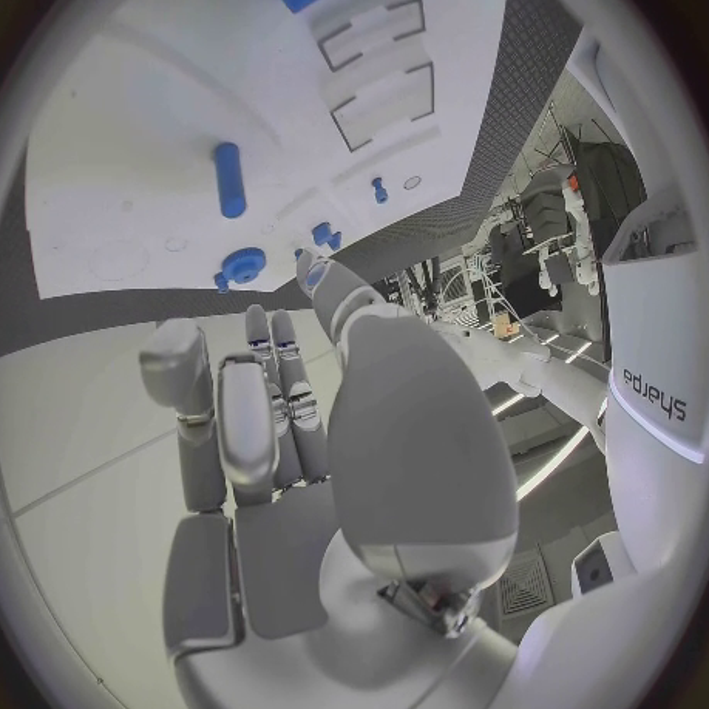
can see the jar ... NO.
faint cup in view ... NO.
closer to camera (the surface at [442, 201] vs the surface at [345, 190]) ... The surface at [345, 190].
